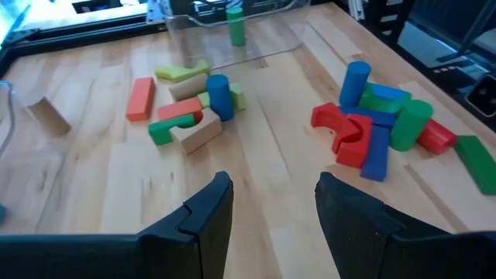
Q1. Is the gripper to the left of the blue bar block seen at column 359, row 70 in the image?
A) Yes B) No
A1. A

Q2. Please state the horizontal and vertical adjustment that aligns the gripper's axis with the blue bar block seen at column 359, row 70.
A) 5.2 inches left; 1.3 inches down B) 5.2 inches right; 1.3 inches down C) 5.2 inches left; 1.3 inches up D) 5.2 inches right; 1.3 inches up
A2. D

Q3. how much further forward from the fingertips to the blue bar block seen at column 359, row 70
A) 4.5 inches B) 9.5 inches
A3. B

